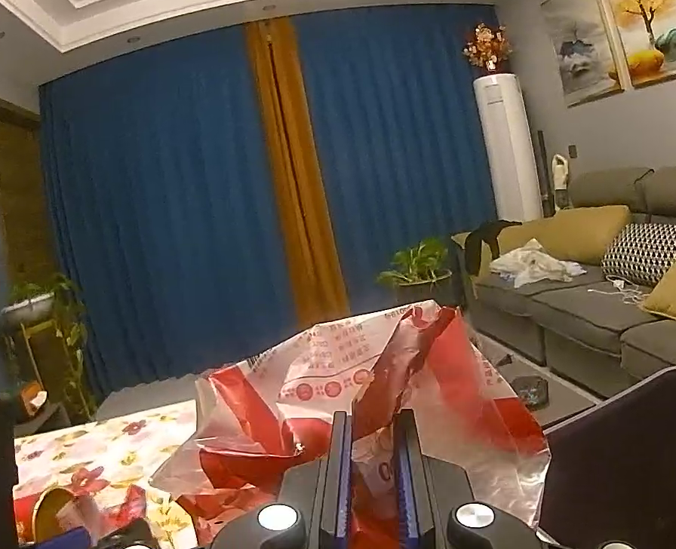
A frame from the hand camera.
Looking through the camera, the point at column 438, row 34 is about three hundred twenty-three centimetres away.
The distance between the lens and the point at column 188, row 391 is two hundred eighty-five centimetres.
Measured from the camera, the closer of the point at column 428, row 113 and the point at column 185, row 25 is the point at column 185, row 25.
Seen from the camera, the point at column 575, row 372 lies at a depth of one hundred seventy-four centimetres.
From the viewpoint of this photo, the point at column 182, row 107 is three hundred six centimetres away.
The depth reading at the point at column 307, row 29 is three hundred twelve centimetres.
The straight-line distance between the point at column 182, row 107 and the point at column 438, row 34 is one hundred ninety-eight centimetres.
